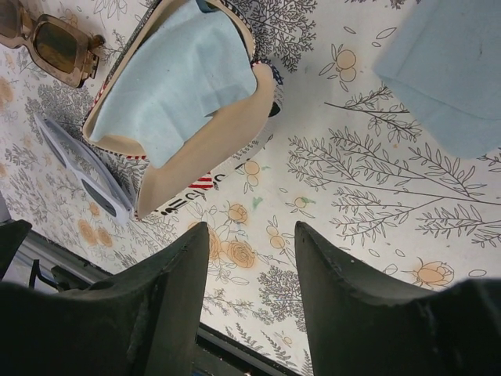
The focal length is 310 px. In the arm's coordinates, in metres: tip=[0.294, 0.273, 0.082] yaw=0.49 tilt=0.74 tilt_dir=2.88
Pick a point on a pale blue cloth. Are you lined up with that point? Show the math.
Pale blue cloth: at (446, 70)
Spot straight below the gripper: (309, 186)
Error right in the picture ≈ 0.065 m
Error up in the picture ≈ 0.072 m
Picture right, in the arm's axes = (cos(yaw), sin(yaw)) = (cos(0.49), sin(0.49)) = (0.882, 0.471)
Picture up, in the arm's axes = (-sin(yaw), cos(yaw)) = (-0.471, 0.882)
Move = error right × picture right + error up × picture up = 0.065 × (0.882, 0.471) + 0.072 × (-0.471, 0.882) = (0.023, 0.094) m
Goal = tip + move = (0.294, 0.273) + (0.023, 0.094) = (0.317, 0.367) m
Distance to move = √(0.023² + 0.094²) = 0.097 m
Lined up (within 0.02 m)? 0.097 ≥ 0.02, so no
